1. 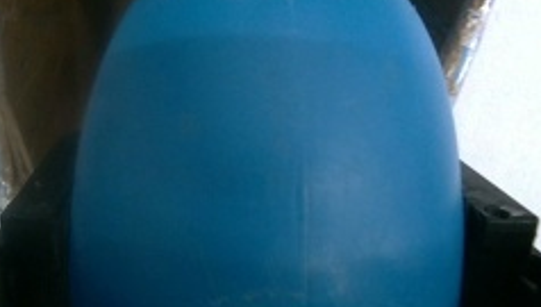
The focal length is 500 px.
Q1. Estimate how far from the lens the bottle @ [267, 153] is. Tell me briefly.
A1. The distance between the lens and the bottle @ [267, 153] is 0.067 m.

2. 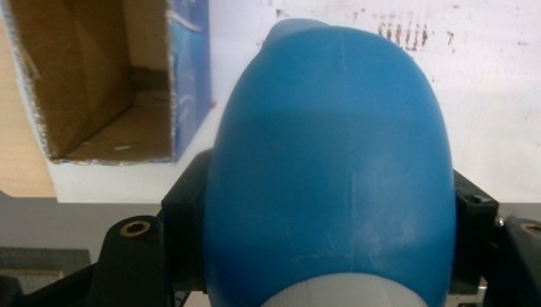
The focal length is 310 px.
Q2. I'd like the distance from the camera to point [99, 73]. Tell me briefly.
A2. Point [99, 73] lies at roughly 0.300 m from the camera.

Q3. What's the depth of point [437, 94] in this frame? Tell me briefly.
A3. Point [437, 94] has a depth from the camera of 0.399 m.

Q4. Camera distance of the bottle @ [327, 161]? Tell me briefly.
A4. The camera is separated from the bottle @ [327, 161] by 0.065 m.

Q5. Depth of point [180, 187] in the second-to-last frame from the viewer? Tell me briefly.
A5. Point [180, 187] in the second-to-last frame lies at roughly 0.066 m from the camera.

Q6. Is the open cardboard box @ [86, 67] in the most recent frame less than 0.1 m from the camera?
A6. nope

